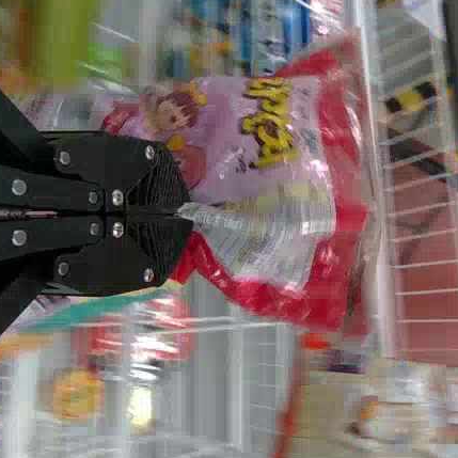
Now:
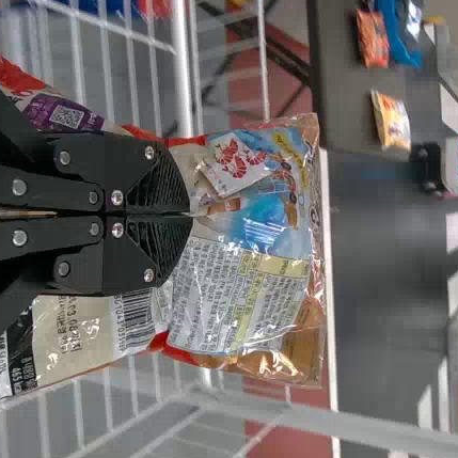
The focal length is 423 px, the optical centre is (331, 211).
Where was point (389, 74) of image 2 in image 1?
out of view
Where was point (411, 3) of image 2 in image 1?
out of view
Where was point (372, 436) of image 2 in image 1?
out of view
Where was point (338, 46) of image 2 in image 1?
out of view
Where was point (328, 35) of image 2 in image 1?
out of view
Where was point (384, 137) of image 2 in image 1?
out of view
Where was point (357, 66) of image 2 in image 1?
out of view
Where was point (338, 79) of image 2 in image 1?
out of view
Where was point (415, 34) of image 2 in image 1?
out of view
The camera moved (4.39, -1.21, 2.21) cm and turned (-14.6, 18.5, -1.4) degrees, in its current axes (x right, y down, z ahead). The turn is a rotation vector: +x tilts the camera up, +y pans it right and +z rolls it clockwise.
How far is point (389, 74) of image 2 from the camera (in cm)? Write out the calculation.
Match in image 1: out of view, so can't triangulate
Depth ~ 147.3 cm
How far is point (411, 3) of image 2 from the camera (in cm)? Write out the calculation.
Match in image 1: out of view, so can't triangulate
Depth ~ 152.0 cm
